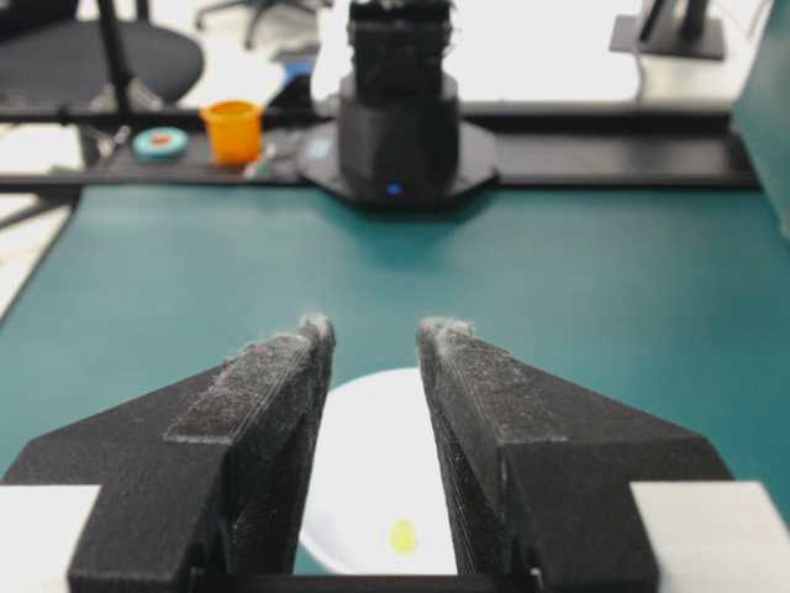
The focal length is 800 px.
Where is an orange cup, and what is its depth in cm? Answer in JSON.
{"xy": [231, 120], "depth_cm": 82.6}
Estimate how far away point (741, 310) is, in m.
0.653
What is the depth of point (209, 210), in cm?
78.6
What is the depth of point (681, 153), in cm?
88.0
